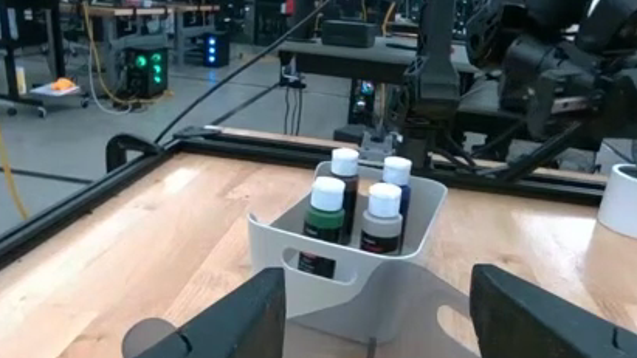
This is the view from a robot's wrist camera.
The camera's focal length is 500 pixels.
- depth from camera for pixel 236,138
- 83.5cm
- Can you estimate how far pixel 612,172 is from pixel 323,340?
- 49.9cm
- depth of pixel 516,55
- 49.7cm
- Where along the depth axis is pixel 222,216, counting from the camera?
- 58.3cm
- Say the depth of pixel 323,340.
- 36.7cm
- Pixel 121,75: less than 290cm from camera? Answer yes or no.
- no
